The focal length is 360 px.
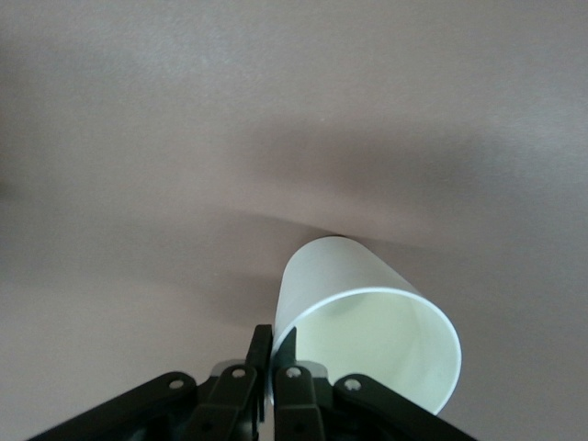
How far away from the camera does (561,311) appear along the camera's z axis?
0.721 ft

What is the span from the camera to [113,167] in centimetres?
20.4

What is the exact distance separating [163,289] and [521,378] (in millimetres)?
244

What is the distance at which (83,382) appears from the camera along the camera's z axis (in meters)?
0.253

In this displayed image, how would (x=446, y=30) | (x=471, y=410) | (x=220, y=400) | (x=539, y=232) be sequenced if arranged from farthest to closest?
(x=471, y=410)
(x=539, y=232)
(x=446, y=30)
(x=220, y=400)

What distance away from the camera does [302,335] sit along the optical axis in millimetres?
201

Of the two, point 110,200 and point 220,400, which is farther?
point 110,200

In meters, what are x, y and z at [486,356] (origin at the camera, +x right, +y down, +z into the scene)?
(0.125, 0.087, 0.232)

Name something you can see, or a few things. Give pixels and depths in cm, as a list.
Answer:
- cup [367,327]: 19.9 cm

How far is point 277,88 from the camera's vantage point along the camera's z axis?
0.187 metres

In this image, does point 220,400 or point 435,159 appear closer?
point 220,400

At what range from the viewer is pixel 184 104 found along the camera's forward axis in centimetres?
19.1

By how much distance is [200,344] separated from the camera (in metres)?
0.239

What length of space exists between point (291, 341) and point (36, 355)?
0.212 m

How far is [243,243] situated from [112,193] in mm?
82

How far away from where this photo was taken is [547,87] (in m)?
0.181

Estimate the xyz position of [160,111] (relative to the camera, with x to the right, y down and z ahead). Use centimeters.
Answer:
(-7.4, -6.2, 19.3)

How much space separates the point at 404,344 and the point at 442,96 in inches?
5.01
